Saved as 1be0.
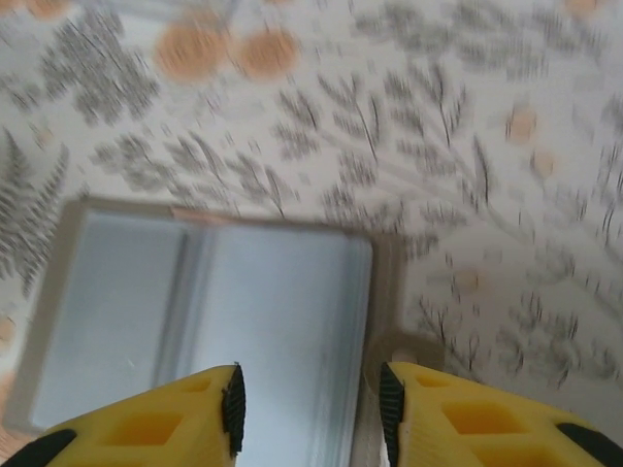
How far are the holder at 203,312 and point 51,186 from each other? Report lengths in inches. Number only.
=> 4.4
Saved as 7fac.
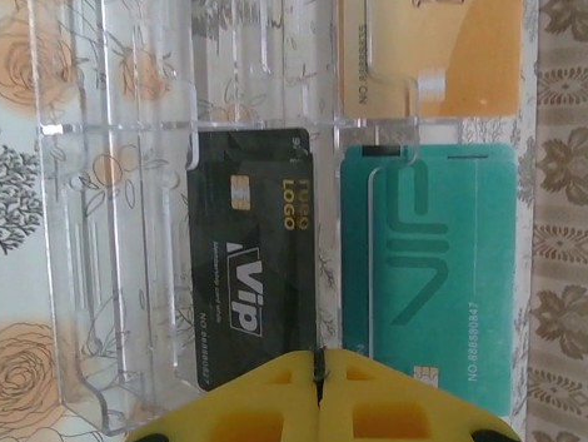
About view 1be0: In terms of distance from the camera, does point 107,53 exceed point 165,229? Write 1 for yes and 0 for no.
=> 1
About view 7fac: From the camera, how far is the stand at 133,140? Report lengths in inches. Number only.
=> 7.3
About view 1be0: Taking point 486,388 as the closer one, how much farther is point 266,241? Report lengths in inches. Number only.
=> 3.8
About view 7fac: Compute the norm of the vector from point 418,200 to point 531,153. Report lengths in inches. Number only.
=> 11.6
